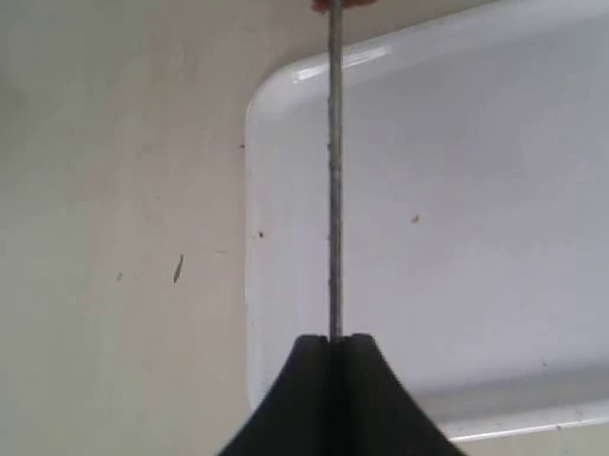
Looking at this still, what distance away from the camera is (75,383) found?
0.277m

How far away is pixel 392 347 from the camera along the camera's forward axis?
0.754 ft

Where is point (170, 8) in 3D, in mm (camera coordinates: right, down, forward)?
(-86, -142, 380)

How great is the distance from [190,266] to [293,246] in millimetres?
53

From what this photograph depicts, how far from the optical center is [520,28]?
0.273 meters

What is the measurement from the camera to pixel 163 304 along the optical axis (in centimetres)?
27.9

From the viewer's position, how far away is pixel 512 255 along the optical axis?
8.98 inches

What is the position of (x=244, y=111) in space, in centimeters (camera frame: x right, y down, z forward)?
(-3.3, -6.3, 31.6)

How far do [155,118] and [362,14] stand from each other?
0.131 meters

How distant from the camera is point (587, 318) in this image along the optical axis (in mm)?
208

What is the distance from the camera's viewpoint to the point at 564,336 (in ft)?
0.684

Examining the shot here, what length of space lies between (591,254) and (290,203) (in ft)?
0.433

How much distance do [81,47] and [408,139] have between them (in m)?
0.246

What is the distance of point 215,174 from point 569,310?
0.179m

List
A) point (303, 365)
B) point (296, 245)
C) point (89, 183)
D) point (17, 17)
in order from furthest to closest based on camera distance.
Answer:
point (17, 17)
point (89, 183)
point (296, 245)
point (303, 365)

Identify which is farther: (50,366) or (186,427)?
(50,366)

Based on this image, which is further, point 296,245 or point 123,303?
point 123,303

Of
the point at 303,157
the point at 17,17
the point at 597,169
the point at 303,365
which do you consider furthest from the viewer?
the point at 17,17

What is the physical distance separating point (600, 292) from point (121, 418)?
0.664 feet

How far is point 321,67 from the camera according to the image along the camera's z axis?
11.98 inches

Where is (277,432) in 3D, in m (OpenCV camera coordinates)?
(-0.004, 0.028, 0.081)

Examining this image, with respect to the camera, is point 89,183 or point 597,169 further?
point 89,183

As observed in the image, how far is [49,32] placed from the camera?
1.366 feet
